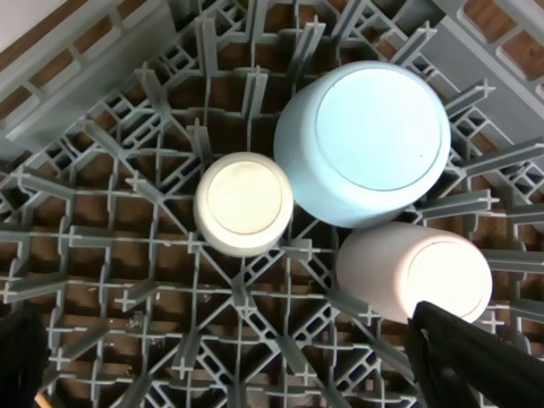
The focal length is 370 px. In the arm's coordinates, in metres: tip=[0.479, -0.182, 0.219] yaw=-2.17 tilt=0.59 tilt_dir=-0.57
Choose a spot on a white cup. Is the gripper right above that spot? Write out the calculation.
White cup: at (408, 264)
Spot straight below the gripper: (226, 285)
Offset right in the picture ≈ 0.110 m
Offset up in the picture ≈ 0.018 m
Picture right, in the arm's axes = (cos(yaw), sin(yaw)) = (cos(-2.17), sin(-2.17)) = (-0.564, -0.826)
Picture up, in the arm's axes = (-sin(yaw), cos(yaw)) = (0.826, -0.564)
Move = offset right · picture right + offset up · picture up = 0.110 · (-0.564, -0.826) + 0.018 · (0.826, -0.564) = (-0.047, -0.101) m
Target = tip + move = (0.479, -0.182) + (-0.047, -0.101) = (0.432, -0.283) m
Length of the move = √((-0.047)² + (-0.101)²) = 0.111 m
Lined up (within 0.02 m)? 0.111 ≥ 0.02, so no
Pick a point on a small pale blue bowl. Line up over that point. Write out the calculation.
Small pale blue bowl: at (363, 126)
Spot straight below the gripper: (226, 285)
Offset right in the picture ≈ 0.087 m
Offset up in the picture ≈ 0.104 m
Picture right, in the arm's axes = (cos(yaw), sin(yaw)) = (cos(-2.17), sin(-2.17)) = (-0.564, -0.826)
Picture up, in the arm's axes = (-sin(yaw), cos(yaw)) = (0.826, -0.564)
Move = offset right · picture right + offset up · picture up = 0.087 · (-0.564, -0.826) + 0.104 · (0.826, -0.564) = (0.037, -0.131) m
Target = tip + move = (0.479, -0.182) + (0.037, -0.131) = (0.516, -0.313) m
Length of the move = √(0.037² + (-0.131)²) = 0.136 m
Already lined up (within 0.02 m)? 0.136 ≥ 0.02, so no
